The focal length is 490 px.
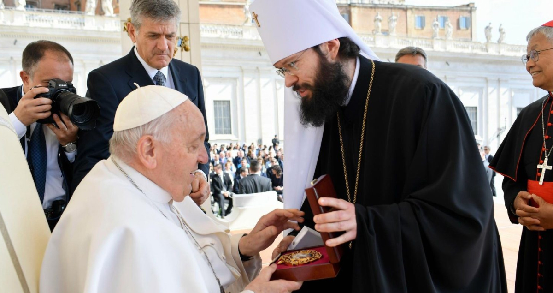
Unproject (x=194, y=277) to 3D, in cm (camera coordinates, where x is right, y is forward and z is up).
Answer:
(-26, 153, -41)

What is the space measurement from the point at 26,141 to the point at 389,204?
184cm

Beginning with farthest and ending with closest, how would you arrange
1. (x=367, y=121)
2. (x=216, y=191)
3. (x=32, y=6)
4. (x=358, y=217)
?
(x=32, y=6) > (x=216, y=191) > (x=367, y=121) > (x=358, y=217)

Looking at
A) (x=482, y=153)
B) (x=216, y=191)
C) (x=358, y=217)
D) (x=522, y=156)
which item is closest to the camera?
(x=358, y=217)

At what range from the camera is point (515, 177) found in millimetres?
2977

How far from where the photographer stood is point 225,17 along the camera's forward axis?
3547cm

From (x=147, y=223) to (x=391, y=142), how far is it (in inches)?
38.1

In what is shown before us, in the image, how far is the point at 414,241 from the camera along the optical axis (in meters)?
1.72

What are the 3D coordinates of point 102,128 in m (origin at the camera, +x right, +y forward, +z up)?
(-0.90, 2.51, 0.10)

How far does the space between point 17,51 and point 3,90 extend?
23.3 m

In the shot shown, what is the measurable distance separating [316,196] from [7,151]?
1.04 metres

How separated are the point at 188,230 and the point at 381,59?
3018 centimetres

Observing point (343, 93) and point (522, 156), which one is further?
point (522, 156)

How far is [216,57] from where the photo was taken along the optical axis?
27656mm

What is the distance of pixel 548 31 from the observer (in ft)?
8.95

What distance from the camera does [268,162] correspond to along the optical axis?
55.3 feet

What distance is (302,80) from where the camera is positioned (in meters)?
2.07

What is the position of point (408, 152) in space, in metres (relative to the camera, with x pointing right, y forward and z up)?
(0.50, 1.85, -0.02)

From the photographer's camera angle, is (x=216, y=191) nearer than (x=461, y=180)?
No

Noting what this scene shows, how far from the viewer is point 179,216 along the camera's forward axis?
2.02 m

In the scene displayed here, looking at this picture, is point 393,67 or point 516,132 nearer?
point 393,67

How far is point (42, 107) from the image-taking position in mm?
2320

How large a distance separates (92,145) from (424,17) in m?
43.7
